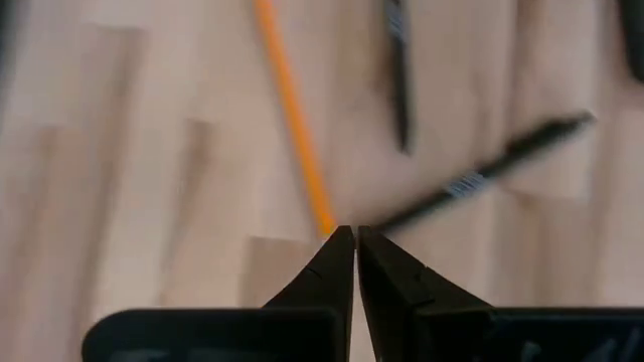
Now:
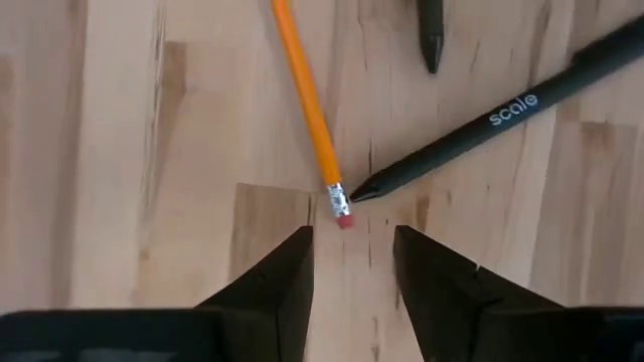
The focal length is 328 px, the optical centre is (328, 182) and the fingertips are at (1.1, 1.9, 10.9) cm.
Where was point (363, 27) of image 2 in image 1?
[352, 116]
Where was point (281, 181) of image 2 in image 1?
[284, 234]
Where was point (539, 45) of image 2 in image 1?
[481, 137]
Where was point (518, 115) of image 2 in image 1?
[469, 188]
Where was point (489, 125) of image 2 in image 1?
[449, 195]
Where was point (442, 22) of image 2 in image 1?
[412, 117]
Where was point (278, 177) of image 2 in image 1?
[281, 231]
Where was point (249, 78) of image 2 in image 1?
[261, 154]
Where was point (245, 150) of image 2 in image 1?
[255, 208]
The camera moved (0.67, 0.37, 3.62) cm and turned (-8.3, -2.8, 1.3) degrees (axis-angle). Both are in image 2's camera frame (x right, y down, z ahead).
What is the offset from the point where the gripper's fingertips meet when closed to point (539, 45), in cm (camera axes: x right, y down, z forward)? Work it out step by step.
Match in image 1: (481, 137)
Lens distortion: small
Without the rotation = (481, 137) rotated by (8.3, 2.8, -1.3) degrees = (505, 82)
Parallax in y = 82 - 45 = 37 px
Pixels from centre = 82 - 182 = -100 px
Depth = (focal length * move down - pixels from centre * move ahead) / parallax = (328 * 0.37 - (-100) * 3.62) / 37 = (121.36 - (-362)) / 37 = 483.36 / 37 = 13.1 cm
Right of the camera ≈ 8.6 cm
Down from the camera ≈ -5.5 cm
From the fingertips = (right, down, depth) - fingertips = (8.6, -5.5, 13.1) - (1.1, 1.9, 10.9) = (7.5, -7.4, 2.2) cm
Is that point where the fingertips would close? no
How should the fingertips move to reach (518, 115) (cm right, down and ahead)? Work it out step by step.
Match in image 1: (469, 188)
Lens distortion: small
Without the rotation = (469, 188) rotated by (8.3, 2.8, -1.3) degrees = (489, 136)
Parallax in x = 489 - 518 = -29 px
Pixels from centre = 489 - 328 = 161 px
Depth = (focal length * move right - pixels from centre * move ahead) / parallax = (328 * 0.67 - 161 * 3.62) / (-29) = (219.76 - 582.82) / (-29) = -363.06 / (-29) = 12.5 cm
Right of the camera = (x - centre x) * depth / focal length = (518 - 328) * 12.5 / 328 = 7.2 cm
Down from the camera = (y - centre y) * depth / focal length = (115 - 182) * 12.5 / 328 = -2.6 cm
From the fingertips = (right, down, depth) - fingertips = (7.2, -2.6, 12.5) - (1.1, 1.9, 10.9) = (6.1, -4.5, 1.6) cm
Is that point where the fingertips would close? no
